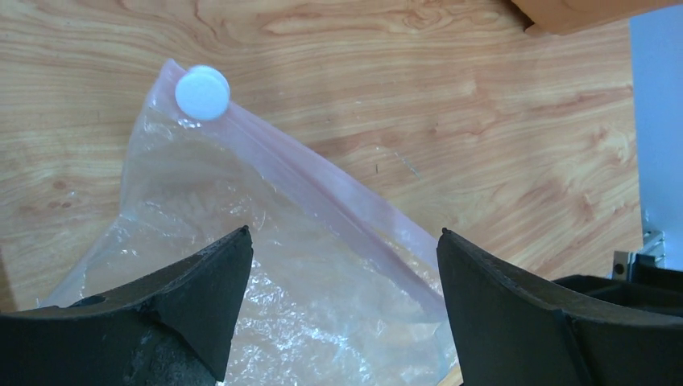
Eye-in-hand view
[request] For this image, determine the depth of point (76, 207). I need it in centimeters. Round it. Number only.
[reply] 19
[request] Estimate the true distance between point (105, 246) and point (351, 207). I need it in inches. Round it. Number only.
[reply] 6
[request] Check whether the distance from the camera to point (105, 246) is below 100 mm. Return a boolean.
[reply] False
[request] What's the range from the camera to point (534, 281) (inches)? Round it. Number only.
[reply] 4
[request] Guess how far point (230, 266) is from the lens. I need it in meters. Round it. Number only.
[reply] 0.12
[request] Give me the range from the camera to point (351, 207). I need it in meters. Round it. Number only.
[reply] 0.28
